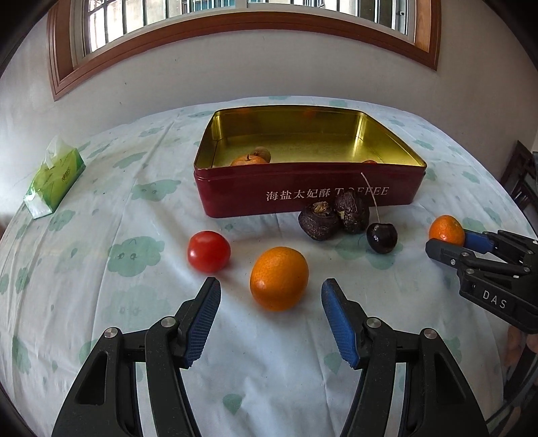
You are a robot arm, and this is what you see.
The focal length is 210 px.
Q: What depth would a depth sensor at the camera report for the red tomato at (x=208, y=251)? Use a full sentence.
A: The red tomato at (x=208, y=251) appears at a camera distance of 0.133 m.
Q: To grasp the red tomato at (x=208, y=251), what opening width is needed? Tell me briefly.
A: In reality, the red tomato at (x=208, y=251) is 0.030 m wide.
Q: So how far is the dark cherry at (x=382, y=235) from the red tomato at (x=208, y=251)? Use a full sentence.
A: As the crow flies, the dark cherry at (x=382, y=235) to the red tomato at (x=208, y=251) is 0.131 m.
